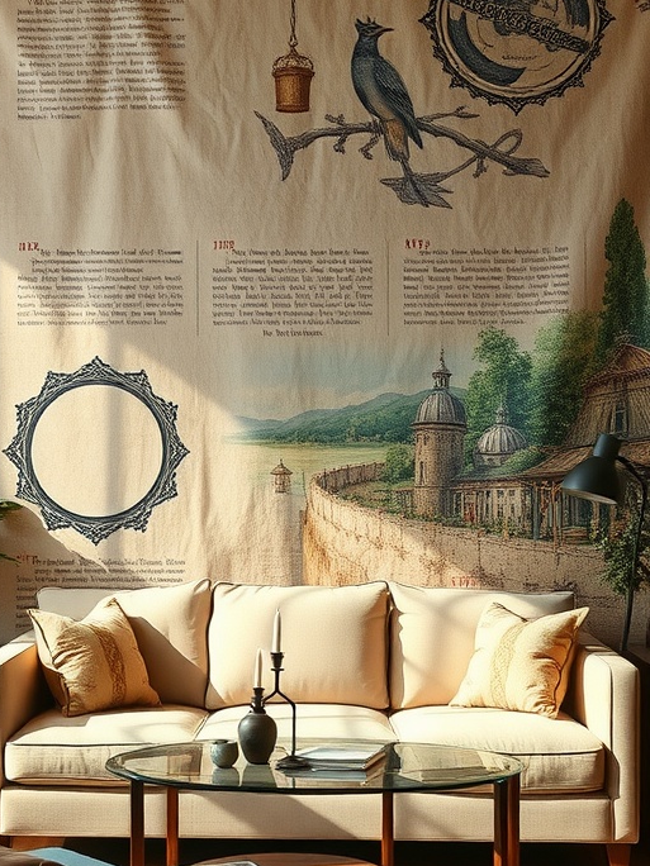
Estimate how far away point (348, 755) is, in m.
3.391
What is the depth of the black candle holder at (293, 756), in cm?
334.6
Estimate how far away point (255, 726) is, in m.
3.393
